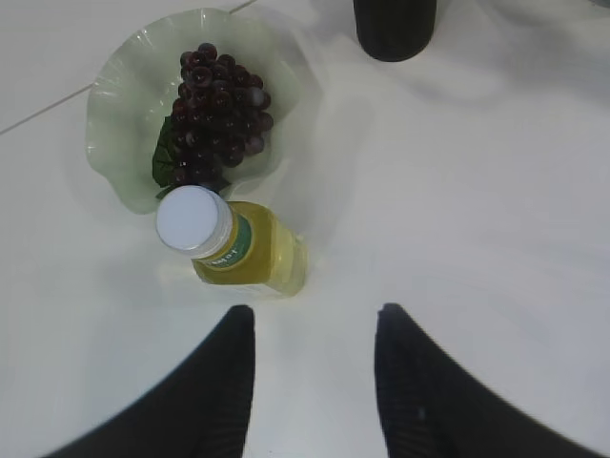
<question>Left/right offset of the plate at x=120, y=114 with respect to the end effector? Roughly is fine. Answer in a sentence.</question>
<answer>The left-right offset of the plate at x=120, y=114 with respect to the end effector is 199 mm to the left.</answer>
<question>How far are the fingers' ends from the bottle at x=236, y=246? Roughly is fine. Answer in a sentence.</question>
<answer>The Euclidean distance from the gripper fingertips to the bottle at x=236, y=246 is 181 mm.</answer>
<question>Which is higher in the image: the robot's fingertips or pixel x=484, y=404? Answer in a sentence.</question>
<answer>In the image, the robot's fingertips appear higher than pixel x=484, y=404.</answer>
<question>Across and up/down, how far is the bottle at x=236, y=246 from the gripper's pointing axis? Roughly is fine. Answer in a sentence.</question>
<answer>To line the gripper up with the bottle at x=236, y=246 in its own frame, it should move 46 mm to the left and 53 mm down.</answer>
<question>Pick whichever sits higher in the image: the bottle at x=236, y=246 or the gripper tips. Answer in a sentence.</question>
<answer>In the image, the bottle at x=236, y=246 appears higher than the gripper tips.</answer>
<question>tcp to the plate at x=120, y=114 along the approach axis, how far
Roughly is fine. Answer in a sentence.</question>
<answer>Counting only the direction the gripper points, the plate at x=120, y=114 is ahead of the jaw tips by 399 mm.</answer>
